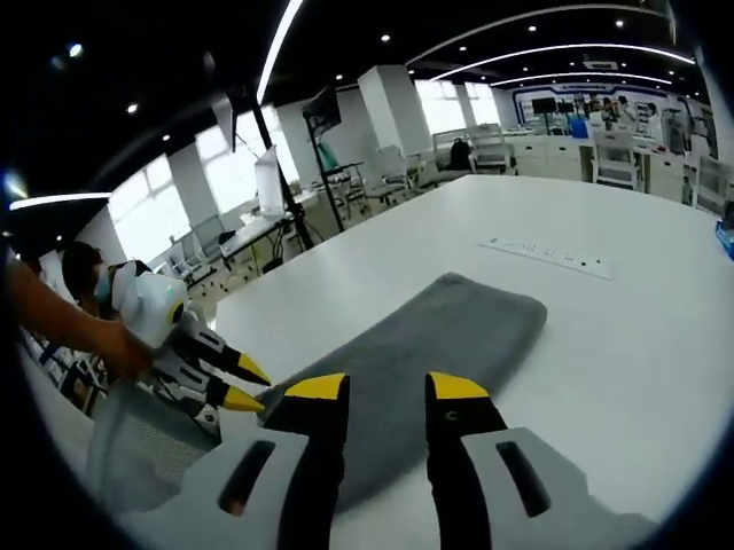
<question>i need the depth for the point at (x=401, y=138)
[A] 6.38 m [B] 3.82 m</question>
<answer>[B]</answer>
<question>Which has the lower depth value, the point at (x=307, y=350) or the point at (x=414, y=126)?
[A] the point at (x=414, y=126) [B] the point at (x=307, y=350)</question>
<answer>[B]</answer>
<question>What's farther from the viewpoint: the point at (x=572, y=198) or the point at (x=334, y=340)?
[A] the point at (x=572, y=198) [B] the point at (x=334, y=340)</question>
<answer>[A]</answer>
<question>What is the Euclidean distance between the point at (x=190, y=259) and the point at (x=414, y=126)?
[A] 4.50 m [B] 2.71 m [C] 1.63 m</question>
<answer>[A]</answer>
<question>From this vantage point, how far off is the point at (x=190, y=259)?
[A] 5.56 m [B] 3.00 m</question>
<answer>[B]</answer>
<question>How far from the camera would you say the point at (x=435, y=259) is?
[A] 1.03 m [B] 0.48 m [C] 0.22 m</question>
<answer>[B]</answer>
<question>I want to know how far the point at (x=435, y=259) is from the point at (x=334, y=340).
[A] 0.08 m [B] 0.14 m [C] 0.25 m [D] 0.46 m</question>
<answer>[C]</answer>
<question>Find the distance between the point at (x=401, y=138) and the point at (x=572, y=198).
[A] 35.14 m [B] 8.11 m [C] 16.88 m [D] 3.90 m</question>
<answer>[D]</answer>
